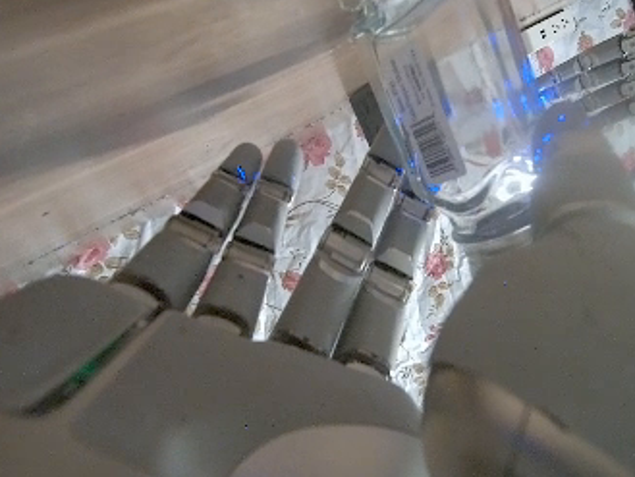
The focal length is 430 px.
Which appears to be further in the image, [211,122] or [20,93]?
[211,122]

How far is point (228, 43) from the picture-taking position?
112 millimetres

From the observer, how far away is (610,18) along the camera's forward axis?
2.940 ft

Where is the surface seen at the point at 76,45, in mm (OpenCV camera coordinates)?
(-41, -31, 78)

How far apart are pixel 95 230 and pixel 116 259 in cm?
24.6

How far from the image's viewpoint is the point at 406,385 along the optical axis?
79.2 cm

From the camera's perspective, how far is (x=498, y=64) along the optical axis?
11.2 centimetres

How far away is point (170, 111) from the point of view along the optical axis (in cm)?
14.7

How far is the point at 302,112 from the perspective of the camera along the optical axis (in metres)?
0.33

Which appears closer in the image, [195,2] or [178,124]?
[195,2]

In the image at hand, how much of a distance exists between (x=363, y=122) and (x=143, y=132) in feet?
0.84

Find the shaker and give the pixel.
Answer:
(448, 93)

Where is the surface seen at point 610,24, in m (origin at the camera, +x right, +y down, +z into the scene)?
(0.648, -0.435, 0.899)

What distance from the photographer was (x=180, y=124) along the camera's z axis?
0.566ft

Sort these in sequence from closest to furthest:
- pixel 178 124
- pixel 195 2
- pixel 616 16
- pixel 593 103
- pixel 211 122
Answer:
pixel 195 2
pixel 178 124
pixel 211 122
pixel 593 103
pixel 616 16

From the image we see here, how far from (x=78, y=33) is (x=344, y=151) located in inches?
27.35

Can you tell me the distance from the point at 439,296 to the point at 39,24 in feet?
2.58

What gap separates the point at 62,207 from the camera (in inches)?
8.70
